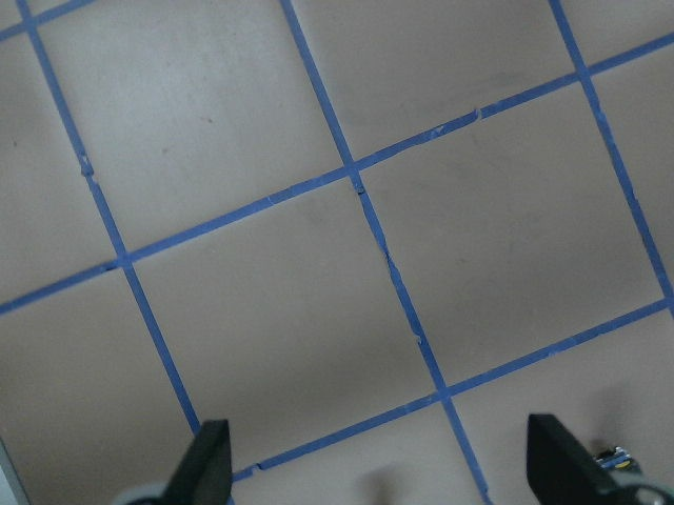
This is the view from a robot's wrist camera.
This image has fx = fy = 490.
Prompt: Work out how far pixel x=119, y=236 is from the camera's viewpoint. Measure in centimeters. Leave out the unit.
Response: 48.3

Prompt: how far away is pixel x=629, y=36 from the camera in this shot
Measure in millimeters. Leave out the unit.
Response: 467

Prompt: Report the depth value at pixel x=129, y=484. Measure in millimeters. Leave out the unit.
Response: 491

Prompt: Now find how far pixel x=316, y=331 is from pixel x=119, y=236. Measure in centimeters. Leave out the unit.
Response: 21.6

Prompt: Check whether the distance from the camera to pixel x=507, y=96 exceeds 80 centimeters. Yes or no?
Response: no

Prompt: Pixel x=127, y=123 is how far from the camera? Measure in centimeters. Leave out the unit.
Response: 47.9

